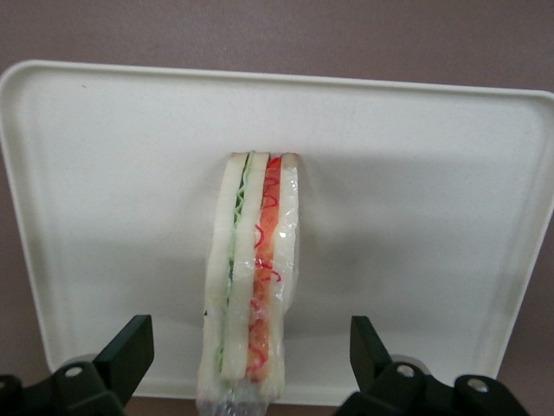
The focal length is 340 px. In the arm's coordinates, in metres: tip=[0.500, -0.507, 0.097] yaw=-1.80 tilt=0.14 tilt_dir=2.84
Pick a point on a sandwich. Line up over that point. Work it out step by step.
Sandwich: pixel (252, 287)
Going straight down, the gripper lands at: (256, 303)
Offset right in the picture ≈ -0.002 m
Offset up in the picture ≈ 0.009 m
Picture right, in the arm's axes = (cos(yaw), sin(yaw)) = (cos(-1.80), sin(-1.80)) = (-0.227, -0.974)
Picture up, in the arm's axes = (-sin(yaw), cos(yaw)) = (0.974, -0.227)
Move = offset right × picture right + offset up × picture up = -0.002 × (-0.227, -0.974) + 0.009 × (0.974, -0.227) = (0.009, 0.000) m
Goal = tip + move = (0.500, -0.507) + (0.009, 0.000) = (0.509, -0.507) m
Length of the move = √(0.009² + 0.000²) = 0.009 m
Lined up to begin with (within 0.02 m)? 0.009 < 0.02, so yes
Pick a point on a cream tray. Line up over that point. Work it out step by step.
Cream tray: pixel (415, 173)
Going straight down, the gripper lands at: (256, 303)
Offset right in the picture ≈ 0.109 m
Offset up in the picture ≈ 0.054 m
Picture right, in the arm's axes = (cos(yaw), sin(yaw)) = (cos(-1.80), sin(-1.80)) = (-0.227, -0.974)
Picture up, in the arm's axes = (-sin(yaw), cos(yaw)) = (0.974, -0.227)
Move = offset right × picture right + offset up × picture up = 0.109 × (-0.227, -0.974) + 0.054 × (0.974, -0.227) = (0.028, -0.118) m
Goal = tip + move = (0.500, -0.507) + (0.028, -0.118) = (0.528, -0.625) m
Length of the move = √(0.028² + (-0.118)²) = 0.121 m
Lined up to begin with (within 0.02 m)? 0.121 ≥ 0.02, so no
